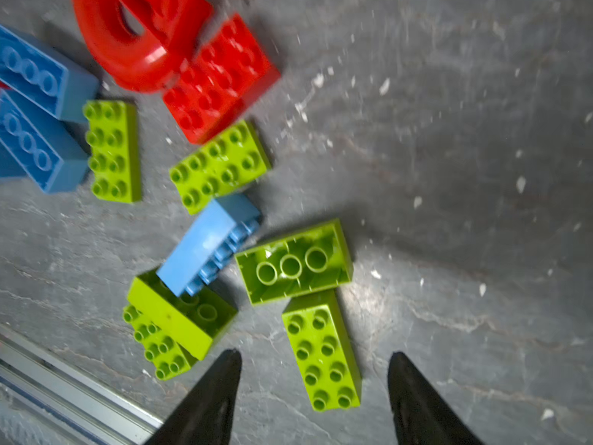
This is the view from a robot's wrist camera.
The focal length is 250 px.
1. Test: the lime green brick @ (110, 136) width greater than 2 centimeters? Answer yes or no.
yes
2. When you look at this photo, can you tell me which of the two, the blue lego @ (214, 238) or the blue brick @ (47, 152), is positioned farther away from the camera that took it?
the blue brick
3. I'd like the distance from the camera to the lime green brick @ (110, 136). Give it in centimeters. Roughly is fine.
17 centimeters
